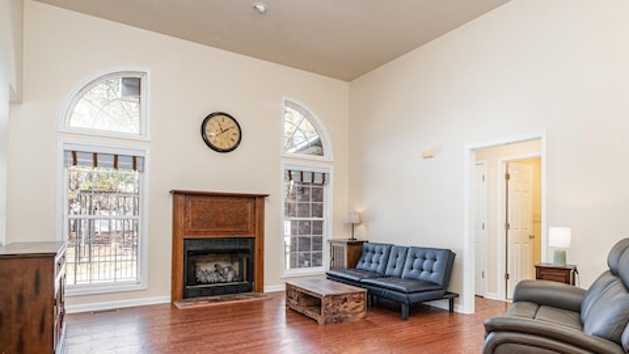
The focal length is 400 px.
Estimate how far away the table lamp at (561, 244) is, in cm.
384.6
